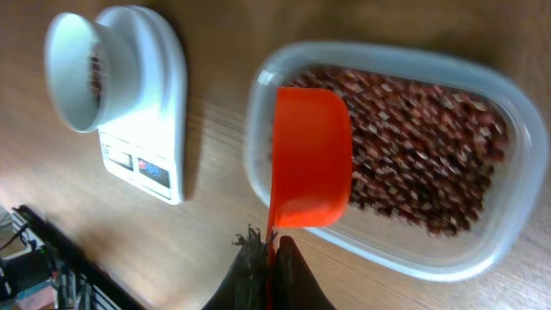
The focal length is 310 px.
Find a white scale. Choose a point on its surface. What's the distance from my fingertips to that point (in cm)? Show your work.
Where the fingertips would meet: at (274, 251), depth ≈ 9.5 cm
White scale: at (140, 137), depth ≈ 37.6 cm
Ahead = object depth - fingertip depth = 37.6 - 9.5 = 28.1 cm
Right of the fingertips ≈ -16.3 cm
Down from the fingertips ≈ -3.4 cm
Total distance = √(ahead² + right² + down²) = √(28.1² + (-16.3)² + (-3.4)²) = 32.7 cm
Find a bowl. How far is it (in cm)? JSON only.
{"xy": [80, 40], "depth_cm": 35.0}
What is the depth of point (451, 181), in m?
0.188
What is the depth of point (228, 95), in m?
0.322
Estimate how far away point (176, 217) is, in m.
0.400
